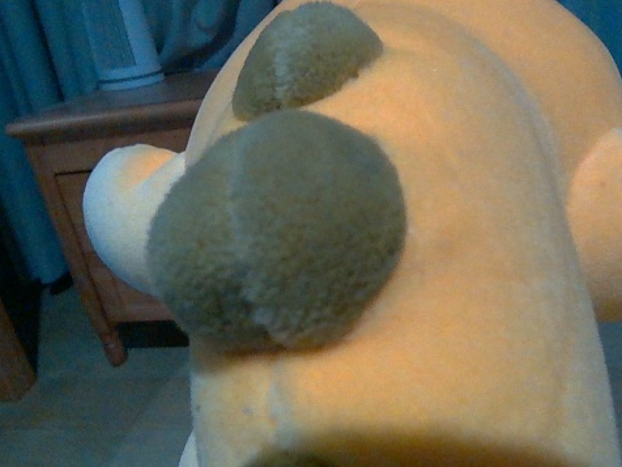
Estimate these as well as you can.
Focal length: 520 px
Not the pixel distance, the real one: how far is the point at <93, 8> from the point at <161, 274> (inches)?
41.6 inches

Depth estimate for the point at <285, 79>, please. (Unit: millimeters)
78 millimeters

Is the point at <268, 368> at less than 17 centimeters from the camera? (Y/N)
Y

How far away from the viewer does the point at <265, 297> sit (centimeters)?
7.2 centimeters

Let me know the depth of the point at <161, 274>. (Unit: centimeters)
7.7 centimeters

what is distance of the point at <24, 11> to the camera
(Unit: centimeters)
108.6 centimeters

